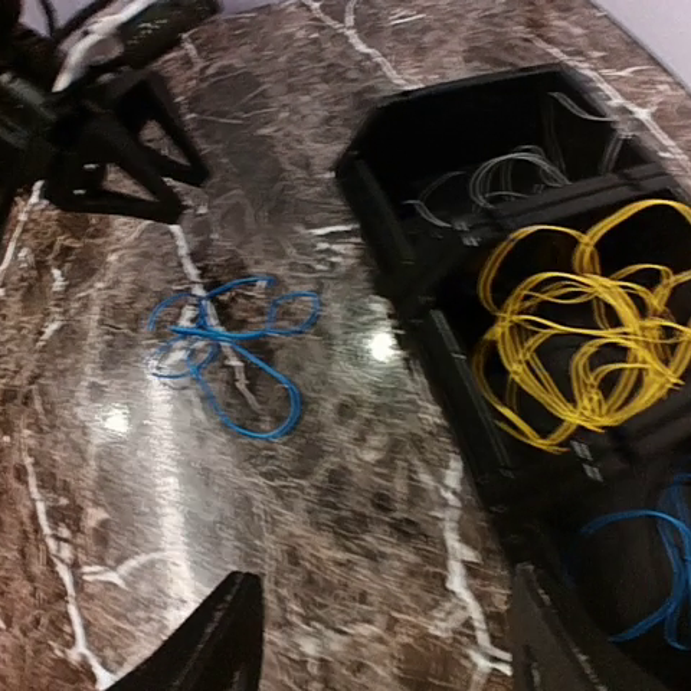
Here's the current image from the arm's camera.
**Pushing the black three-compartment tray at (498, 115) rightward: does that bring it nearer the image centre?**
no

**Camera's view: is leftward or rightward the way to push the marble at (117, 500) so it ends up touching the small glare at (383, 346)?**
rightward

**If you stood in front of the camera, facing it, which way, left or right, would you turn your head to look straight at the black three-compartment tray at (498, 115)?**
left

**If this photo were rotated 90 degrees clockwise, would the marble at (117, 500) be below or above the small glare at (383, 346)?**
above

